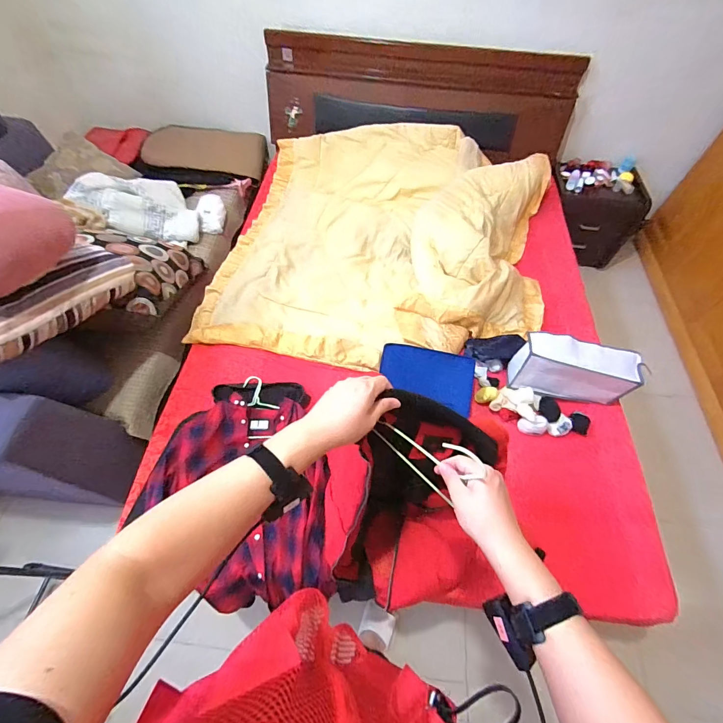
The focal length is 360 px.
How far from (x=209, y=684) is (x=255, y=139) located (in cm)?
274.7

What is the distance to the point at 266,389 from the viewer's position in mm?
1205

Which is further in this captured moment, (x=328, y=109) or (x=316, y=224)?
(x=328, y=109)

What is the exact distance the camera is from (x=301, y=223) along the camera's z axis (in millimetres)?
1576

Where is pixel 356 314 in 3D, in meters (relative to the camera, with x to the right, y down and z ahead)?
(-0.018, -0.182, 1.385)

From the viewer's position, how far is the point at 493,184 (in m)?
1.649

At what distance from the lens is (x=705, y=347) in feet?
6.033

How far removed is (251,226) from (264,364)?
0.768 meters

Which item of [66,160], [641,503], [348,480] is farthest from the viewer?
[66,160]

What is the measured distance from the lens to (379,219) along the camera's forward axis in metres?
1.578

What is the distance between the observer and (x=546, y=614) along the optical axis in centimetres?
37.9

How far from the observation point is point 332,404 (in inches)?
19.25

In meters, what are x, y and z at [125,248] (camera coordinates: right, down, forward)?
(-0.816, -0.391, 1.243)

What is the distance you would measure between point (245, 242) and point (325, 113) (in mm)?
1058

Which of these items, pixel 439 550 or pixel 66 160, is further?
pixel 66 160

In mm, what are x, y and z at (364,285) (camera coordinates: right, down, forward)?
(13, -309, 1467)

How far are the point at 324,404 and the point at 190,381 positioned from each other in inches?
34.64

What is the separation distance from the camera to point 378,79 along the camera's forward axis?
6.418 feet

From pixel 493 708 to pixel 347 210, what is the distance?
195.0 cm

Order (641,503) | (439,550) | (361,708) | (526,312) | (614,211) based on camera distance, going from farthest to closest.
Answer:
1. (614,211)
2. (526,312)
3. (641,503)
4. (439,550)
5. (361,708)

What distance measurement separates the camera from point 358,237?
1555mm

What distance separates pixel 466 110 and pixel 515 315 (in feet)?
4.321
